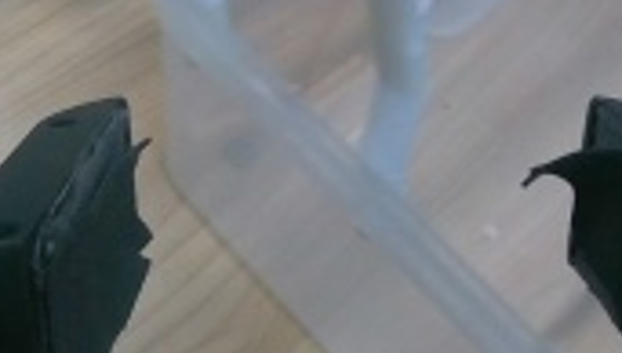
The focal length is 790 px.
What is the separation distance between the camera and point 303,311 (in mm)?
247

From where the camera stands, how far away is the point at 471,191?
0.940ft

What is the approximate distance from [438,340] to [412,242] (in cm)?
3.8

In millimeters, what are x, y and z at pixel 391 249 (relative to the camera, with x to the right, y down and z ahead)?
(17, 15, 168)

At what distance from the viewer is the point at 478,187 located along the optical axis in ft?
0.943

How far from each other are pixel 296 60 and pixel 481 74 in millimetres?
74

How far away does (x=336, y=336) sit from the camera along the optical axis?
0.786ft

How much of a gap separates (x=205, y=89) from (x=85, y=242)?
13.2 cm

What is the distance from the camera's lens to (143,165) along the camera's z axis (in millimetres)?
269

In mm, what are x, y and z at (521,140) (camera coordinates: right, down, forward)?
(80, -14, 301)

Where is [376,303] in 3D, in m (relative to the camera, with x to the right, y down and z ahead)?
(0.017, 0.033, 0.208)

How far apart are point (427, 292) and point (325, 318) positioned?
0.079m

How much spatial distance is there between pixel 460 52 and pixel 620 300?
0.224 meters

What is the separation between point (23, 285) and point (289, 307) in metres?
0.182

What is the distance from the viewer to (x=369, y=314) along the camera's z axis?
0.216 metres

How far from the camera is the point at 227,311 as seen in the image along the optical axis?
9.92 inches

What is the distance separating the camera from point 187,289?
0.252 meters

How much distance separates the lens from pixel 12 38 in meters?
0.282
